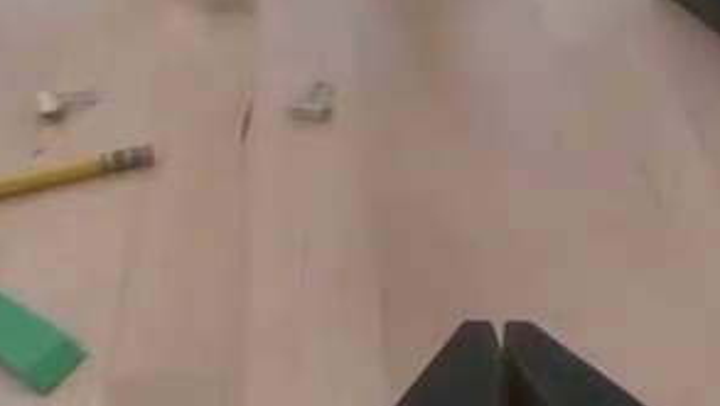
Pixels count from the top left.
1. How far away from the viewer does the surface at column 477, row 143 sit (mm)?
Approximately 337mm.
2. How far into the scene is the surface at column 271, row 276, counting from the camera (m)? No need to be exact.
It's about 0.30m away.
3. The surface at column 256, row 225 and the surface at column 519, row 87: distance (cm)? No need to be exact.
Around 14cm.
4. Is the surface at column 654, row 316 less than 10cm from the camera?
No.
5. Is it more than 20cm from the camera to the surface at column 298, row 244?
Yes.
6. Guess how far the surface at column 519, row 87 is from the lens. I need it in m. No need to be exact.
Maybe 0.36m.
